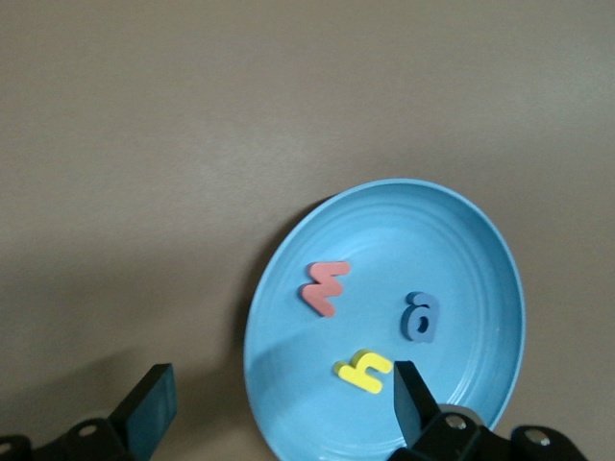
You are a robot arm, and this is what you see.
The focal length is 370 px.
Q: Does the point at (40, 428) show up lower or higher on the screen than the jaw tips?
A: Lower.
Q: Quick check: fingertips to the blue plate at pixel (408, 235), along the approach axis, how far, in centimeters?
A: 9.0 cm.
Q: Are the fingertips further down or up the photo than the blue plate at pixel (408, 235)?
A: Down.
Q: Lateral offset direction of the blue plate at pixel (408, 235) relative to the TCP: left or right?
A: Right.
